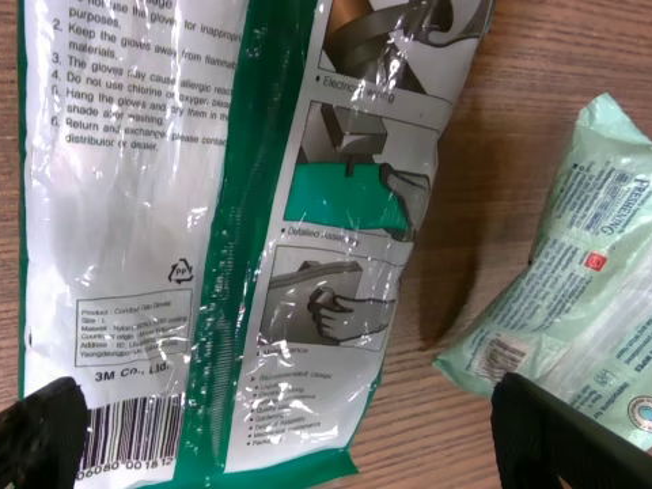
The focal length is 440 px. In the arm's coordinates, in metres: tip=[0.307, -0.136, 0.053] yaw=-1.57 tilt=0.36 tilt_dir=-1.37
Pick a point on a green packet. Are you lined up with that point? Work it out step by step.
Green packet: pixel (602, 325)
Where the gripper would land: (229, 288)
Offset right in the image: about 0.124 m
Offset up in the image: about -0.016 m
Image right, in the arm's axes = (cos(yaw), sin(yaw)) = (cos(-1.57), sin(-1.57)) = (0.001, -1.000)
Image up, in the arm's axes = (-sin(yaw), cos(yaw)) = (1.000, 0.001)
Move = offset right * image right + offset up * image up = 0.124 * (0.001, -1.000) + (-0.016) * (1.000, 0.001) = (-0.016, -0.124) m
Goal = tip + move = (0.307, -0.136) + (-0.016, -0.124) = (0.291, -0.260) m
Distance to move = sqrt((-0.016)^2 + (-0.124)^2) = 0.125 m
Lined up (within 0.02 m)? 0.125 >= 0.02, so no
